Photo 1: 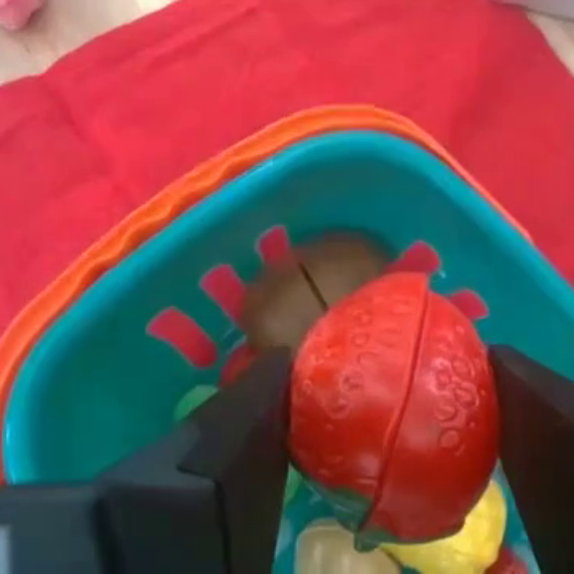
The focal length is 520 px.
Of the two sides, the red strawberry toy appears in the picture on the right.
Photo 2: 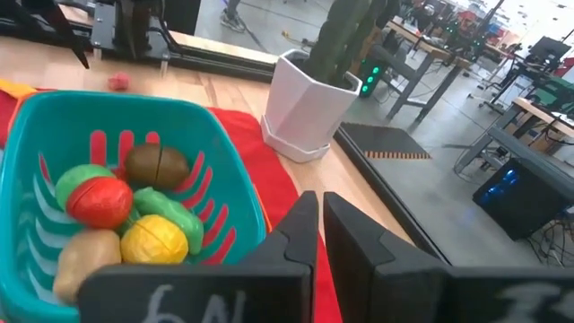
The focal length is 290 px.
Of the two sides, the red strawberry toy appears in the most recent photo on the left.
